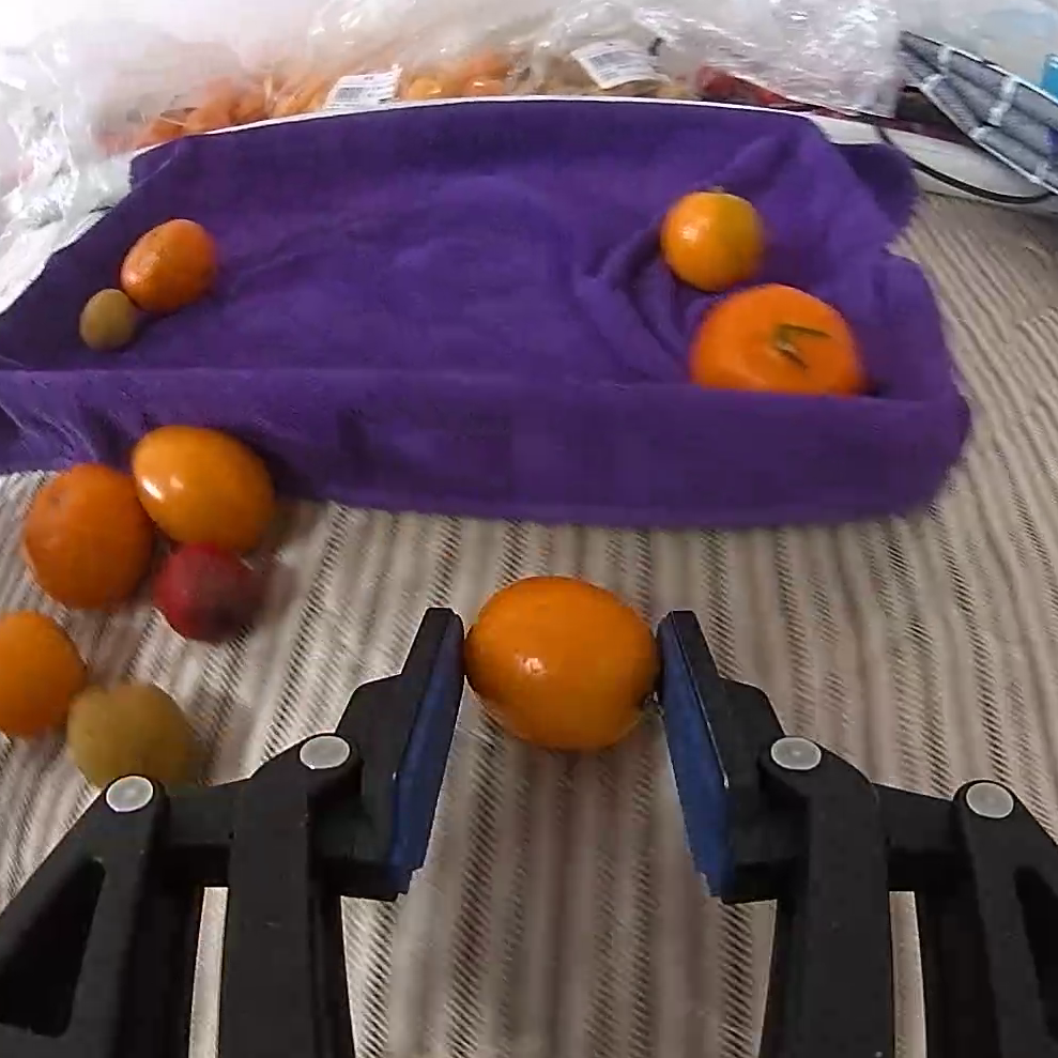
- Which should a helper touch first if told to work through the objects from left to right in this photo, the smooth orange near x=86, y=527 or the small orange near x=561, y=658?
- the smooth orange
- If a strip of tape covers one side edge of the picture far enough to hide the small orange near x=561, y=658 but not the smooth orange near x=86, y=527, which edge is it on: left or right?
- right
